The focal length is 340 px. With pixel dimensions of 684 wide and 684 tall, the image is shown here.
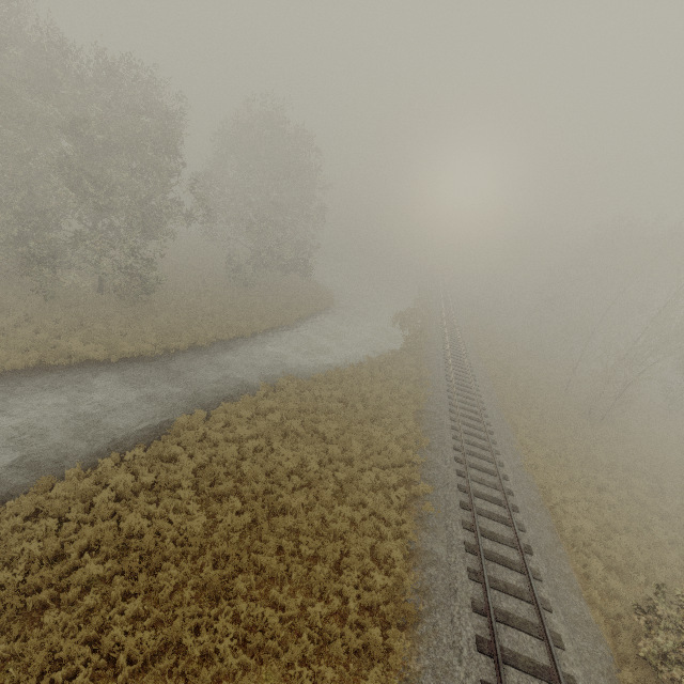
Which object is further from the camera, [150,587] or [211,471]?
[211,471]

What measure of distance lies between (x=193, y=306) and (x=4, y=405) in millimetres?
14856

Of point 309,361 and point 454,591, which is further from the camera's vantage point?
point 309,361

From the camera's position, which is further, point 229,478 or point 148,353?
point 148,353

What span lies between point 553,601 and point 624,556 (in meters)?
5.45

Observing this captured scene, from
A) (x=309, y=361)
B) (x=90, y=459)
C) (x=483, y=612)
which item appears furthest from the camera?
(x=309, y=361)

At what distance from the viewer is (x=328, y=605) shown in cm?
927

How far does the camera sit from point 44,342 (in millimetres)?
17219

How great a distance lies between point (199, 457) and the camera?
1290cm

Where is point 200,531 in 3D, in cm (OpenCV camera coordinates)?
(-423, 566, 1021)

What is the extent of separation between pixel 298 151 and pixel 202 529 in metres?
32.5

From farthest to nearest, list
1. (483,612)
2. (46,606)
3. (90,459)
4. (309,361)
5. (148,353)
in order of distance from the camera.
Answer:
1. (309,361)
2. (148,353)
3. (90,459)
4. (483,612)
5. (46,606)

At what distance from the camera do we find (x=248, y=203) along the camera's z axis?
3422 cm

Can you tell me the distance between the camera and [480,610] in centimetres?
960

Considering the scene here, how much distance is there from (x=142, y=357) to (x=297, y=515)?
13066mm

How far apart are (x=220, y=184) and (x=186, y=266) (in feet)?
31.7

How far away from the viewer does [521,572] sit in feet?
36.6

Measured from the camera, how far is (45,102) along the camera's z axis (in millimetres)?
18484

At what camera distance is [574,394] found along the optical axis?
31.0 metres

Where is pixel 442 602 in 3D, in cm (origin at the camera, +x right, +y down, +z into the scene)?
(289, 744, 978)

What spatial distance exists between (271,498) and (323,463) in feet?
10.3

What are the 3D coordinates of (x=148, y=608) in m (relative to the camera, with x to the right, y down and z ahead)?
(-4.67, 6.42, 8.23)
